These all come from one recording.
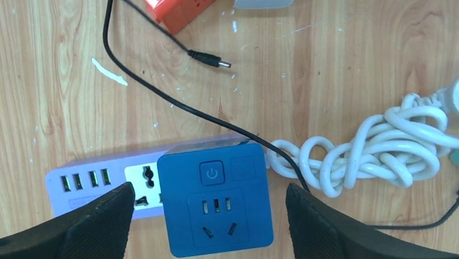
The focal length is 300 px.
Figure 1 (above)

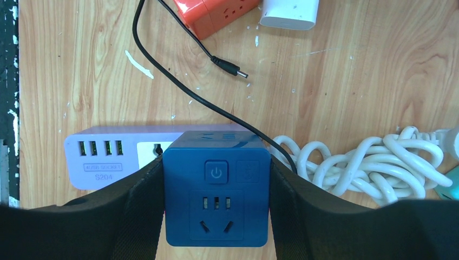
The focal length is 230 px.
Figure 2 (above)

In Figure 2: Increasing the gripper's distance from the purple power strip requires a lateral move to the right.
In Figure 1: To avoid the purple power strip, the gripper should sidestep right.
